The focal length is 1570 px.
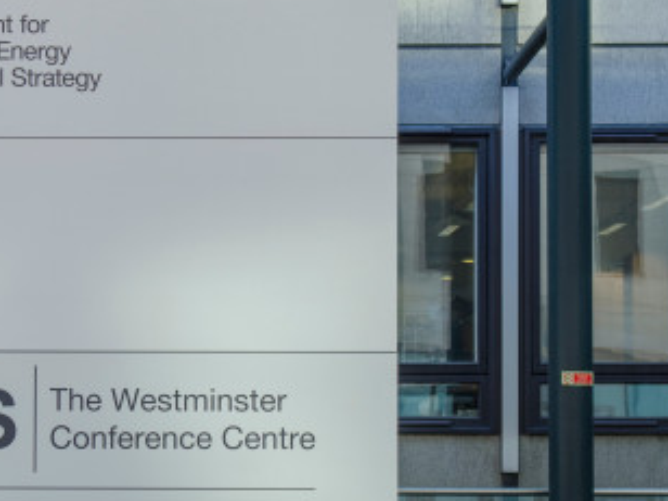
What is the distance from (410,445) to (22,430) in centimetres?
841

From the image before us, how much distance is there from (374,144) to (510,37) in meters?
8.51

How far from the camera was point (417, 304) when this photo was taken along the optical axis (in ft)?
47.0

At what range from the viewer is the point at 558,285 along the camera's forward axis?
7653 millimetres

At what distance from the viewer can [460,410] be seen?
556 inches

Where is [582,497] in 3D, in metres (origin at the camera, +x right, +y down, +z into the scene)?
(1.20, 1.21, 7.75)

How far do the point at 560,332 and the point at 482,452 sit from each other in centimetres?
659

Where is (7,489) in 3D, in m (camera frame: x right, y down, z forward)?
(-1.24, 0.91, 5.86)

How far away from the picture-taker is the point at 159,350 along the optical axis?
19.6ft

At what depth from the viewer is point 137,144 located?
6071 mm

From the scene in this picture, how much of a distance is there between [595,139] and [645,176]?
1.90 feet

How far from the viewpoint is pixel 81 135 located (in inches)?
238

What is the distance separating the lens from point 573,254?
7.70 metres

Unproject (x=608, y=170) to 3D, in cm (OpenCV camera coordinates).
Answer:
(246, -71, 1460)

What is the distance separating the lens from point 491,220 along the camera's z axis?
46.6 ft

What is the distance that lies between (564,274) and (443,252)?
6.69 meters

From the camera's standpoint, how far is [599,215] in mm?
14554
